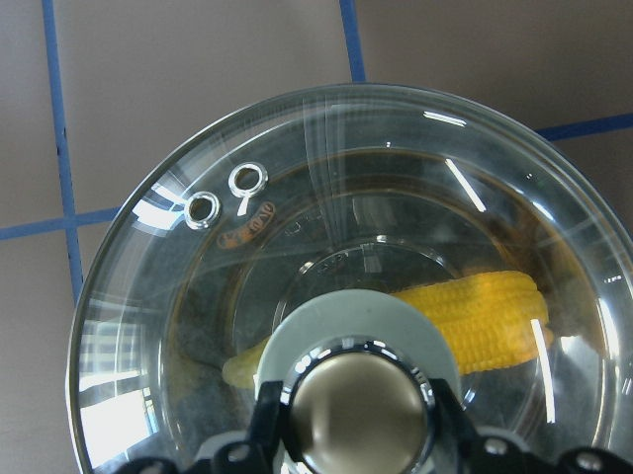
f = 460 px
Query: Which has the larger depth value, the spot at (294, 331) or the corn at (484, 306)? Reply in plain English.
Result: Measured from the camera, the farther of the spot at (294, 331) and the corn at (484, 306) is the corn at (484, 306).
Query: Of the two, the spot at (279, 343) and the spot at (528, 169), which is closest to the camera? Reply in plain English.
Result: In this photo, of the spot at (279, 343) and the spot at (528, 169), the one closer to the camera is the spot at (279, 343).
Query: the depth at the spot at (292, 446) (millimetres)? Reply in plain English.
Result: The spot at (292, 446) appears at a camera distance of 134mm.
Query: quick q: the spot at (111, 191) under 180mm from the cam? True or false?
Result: false
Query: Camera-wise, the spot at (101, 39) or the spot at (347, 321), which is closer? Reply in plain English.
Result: Of the two, the spot at (101, 39) and the spot at (347, 321), the one nearest the camera is the spot at (347, 321).
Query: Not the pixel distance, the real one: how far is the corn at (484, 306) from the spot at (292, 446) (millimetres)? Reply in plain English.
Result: From the corn at (484, 306) to the spot at (292, 446) it is 125mm.
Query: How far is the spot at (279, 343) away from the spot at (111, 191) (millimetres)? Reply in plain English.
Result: The distance separating the spot at (279, 343) and the spot at (111, 191) is roughly 260mm.
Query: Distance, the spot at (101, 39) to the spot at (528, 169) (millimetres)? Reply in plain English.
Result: The distance separating the spot at (101, 39) and the spot at (528, 169) is roughly 345mm.
